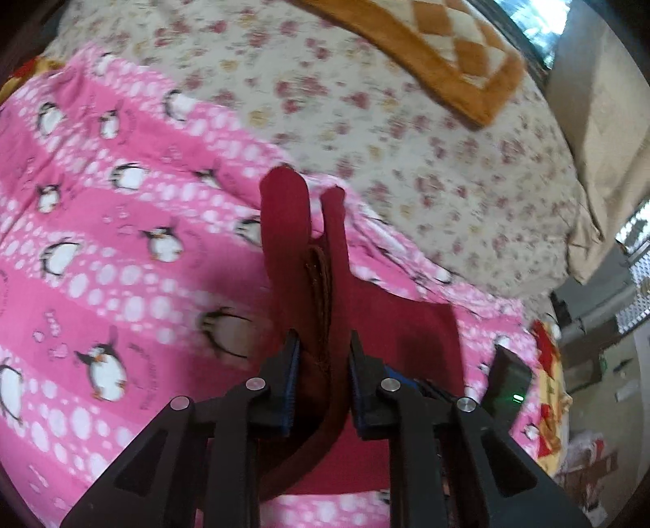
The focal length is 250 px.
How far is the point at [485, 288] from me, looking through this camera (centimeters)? 47.8
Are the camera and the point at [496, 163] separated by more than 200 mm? yes
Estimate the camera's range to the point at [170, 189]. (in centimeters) 25.3
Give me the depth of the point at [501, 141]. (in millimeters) 339
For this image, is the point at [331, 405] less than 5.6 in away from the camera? yes
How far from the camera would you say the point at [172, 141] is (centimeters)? 24.6
